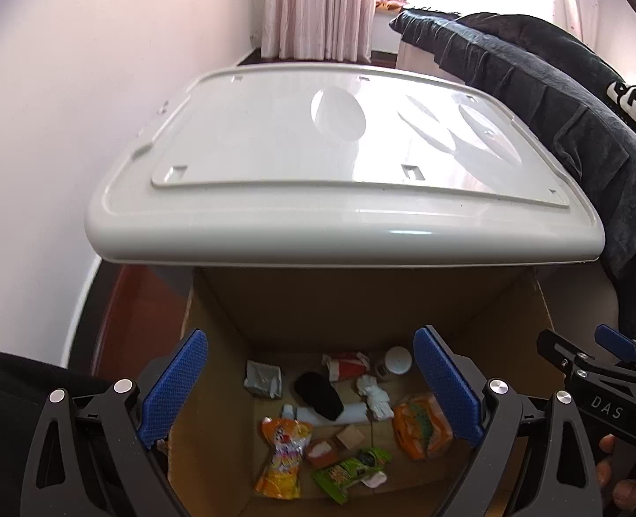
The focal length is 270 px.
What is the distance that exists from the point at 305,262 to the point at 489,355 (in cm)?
31.0

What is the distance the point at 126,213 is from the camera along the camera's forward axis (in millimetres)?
192

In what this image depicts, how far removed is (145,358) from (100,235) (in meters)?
0.401

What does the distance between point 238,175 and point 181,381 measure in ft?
0.624

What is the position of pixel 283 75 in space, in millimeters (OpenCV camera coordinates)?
(-60, -330, 403)

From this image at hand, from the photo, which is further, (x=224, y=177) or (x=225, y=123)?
(x=225, y=123)

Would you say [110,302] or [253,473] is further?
[110,302]

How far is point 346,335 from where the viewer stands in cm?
38.7

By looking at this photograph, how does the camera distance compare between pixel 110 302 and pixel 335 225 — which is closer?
pixel 335 225

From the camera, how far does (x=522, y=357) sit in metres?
0.241

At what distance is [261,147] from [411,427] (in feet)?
1.567

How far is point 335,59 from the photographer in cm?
161.9

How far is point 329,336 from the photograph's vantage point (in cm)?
38.7

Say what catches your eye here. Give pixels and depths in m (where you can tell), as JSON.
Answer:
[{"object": "twisted white tissue", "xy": [374, 396], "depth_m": 0.414}, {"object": "dark grey cloth", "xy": [551, 104]}, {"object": "white-lidded jar", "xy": [398, 361], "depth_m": 0.403}, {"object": "orange drink pouch", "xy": [281, 456], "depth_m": 0.349}, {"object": "orange packet", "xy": [421, 425], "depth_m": 0.378}, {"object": "open cardboard box", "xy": [218, 324], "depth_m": 0.283}]

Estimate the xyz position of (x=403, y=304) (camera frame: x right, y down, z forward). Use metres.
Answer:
(0.100, 0.053, 0.301)

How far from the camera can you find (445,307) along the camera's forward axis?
316 mm

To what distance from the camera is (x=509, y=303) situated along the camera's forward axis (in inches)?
10.95

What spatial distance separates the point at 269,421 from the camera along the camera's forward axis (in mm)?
387
